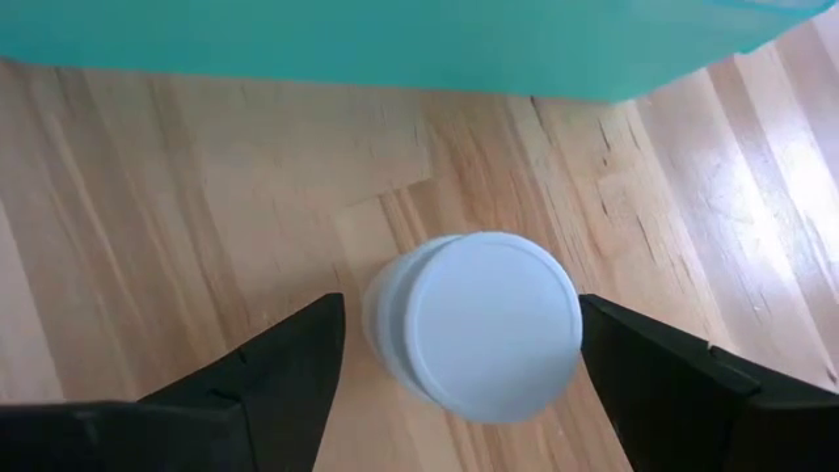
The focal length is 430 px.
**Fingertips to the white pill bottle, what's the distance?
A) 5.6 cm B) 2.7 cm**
B

